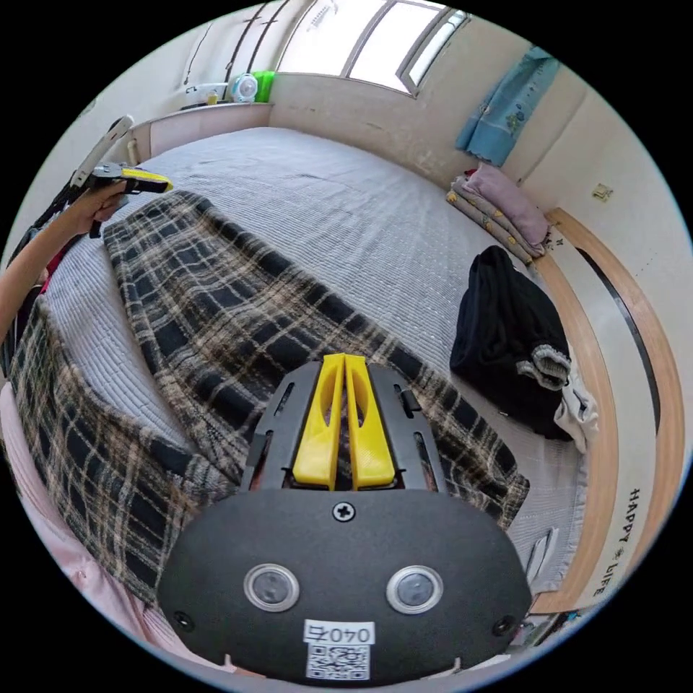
Operator: Which lies at a shorter distance from the camera: point (221, 442) or point (456, 396)?
Robot: point (221, 442)
Operator: Which object has the greater depth, point (478, 460) or point (512, 341)?
Robot: point (512, 341)
Operator: Identify whichever of point (502, 386) and point (386, 244) lies farther from the camera.
Robot: point (386, 244)
Operator: Check whether the distance from the camera to point (220, 297) is below 0.1 meters.
Robot: no
Operator: How far is point (512, 341) located from point (386, 244)? No need to be exact.
Robot: approx. 0.35 meters
Operator: I'm wondering how far point (220, 297) is from point (502, 386). No need to be exact.
Robot: approx. 0.46 meters
Operator: Next, the distance between point (456, 396) and point (478, 460). No need to be exact.
Robot: approx. 0.10 meters
